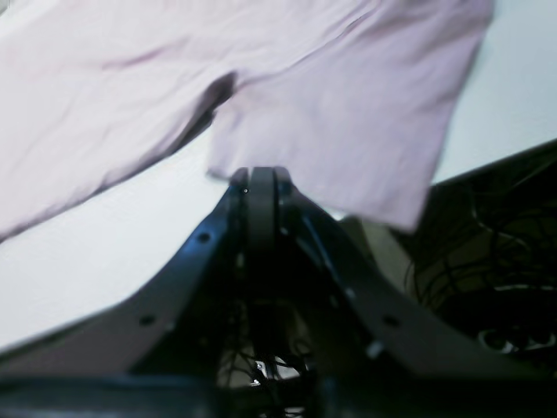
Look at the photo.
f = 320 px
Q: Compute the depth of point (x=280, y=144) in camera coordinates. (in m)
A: Approx. 0.250 m
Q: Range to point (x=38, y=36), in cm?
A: Approx. 47.9 cm
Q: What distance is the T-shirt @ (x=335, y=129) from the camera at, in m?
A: Approx. 0.239 m
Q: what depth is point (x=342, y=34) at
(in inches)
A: Approx. 10.9 in
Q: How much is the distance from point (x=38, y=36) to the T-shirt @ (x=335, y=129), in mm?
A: Approx. 505 mm
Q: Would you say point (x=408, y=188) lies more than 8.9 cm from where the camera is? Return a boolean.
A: True
